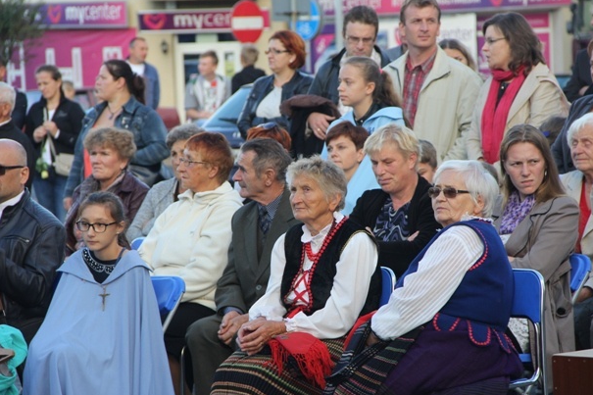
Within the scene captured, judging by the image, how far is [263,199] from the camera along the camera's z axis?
1381 cm

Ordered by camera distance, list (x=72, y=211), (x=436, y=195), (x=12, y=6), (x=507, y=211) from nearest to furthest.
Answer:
(x=436, y=195), (x=507, y=211), (x=72, y=211), (x=12, y=6)

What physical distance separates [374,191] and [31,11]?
40443 millimetres

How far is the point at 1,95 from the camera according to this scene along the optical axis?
1963 centimetres

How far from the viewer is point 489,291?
34.5ft

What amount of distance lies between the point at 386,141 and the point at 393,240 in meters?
0.74

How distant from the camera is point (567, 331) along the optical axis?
1231 cm

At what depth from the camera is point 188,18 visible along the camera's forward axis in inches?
2262

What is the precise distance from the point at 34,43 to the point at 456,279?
4733 centimetres

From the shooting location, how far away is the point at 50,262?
43.0ft

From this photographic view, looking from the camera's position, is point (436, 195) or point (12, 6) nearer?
point (436, 195)

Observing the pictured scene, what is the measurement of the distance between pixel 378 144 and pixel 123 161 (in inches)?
155

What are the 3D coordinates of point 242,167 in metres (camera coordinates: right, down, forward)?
(-0.35, -0.19, 13.81)

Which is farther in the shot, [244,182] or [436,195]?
[244,182]

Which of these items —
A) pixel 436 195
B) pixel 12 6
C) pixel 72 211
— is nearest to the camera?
pixel 436 195

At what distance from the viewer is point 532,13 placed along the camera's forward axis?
5840 cm

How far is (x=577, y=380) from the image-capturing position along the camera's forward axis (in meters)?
10.2

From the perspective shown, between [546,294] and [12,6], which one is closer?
[546,294]

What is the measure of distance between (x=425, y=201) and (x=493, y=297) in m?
2.45

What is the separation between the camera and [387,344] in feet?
35.0

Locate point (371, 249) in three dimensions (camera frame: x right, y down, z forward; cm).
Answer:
(42, 29, 1190)

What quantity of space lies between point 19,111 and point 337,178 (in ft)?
38.9

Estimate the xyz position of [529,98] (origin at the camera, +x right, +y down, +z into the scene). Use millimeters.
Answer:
(1717, -729, 15879)
